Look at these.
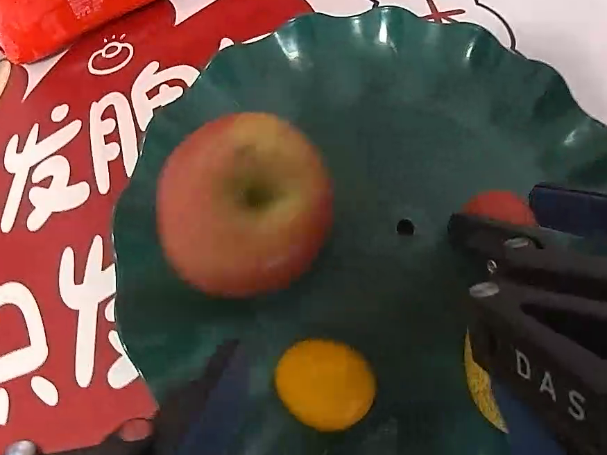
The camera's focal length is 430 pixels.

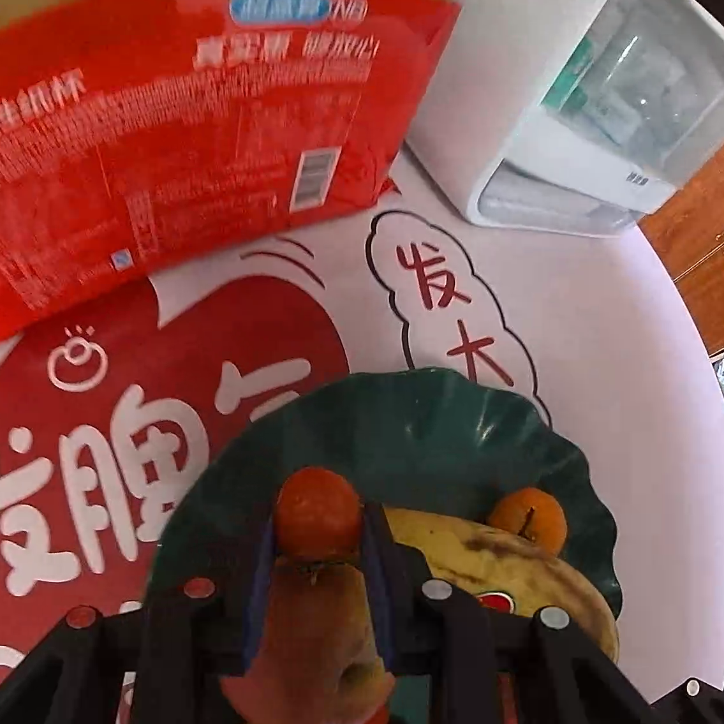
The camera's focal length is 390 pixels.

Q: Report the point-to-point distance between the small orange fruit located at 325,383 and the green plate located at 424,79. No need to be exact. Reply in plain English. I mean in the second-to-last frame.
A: Roughly 15 cm in a straight line.
